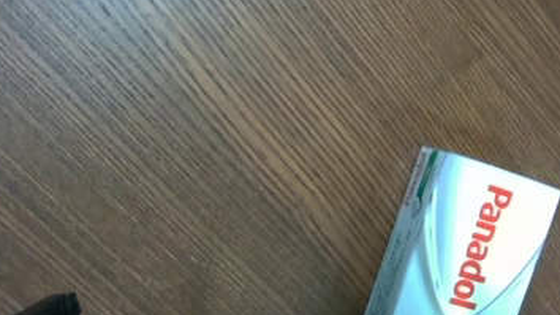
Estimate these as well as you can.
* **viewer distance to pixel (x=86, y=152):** 8 in
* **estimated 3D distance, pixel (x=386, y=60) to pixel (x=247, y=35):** 2 in
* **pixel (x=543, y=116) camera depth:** 8 in
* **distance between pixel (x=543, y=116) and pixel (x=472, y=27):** 2 in
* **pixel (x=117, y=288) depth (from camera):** 8 in
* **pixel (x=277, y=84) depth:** 8 in
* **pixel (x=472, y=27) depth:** 8 in
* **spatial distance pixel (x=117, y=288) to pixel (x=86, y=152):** 2 in
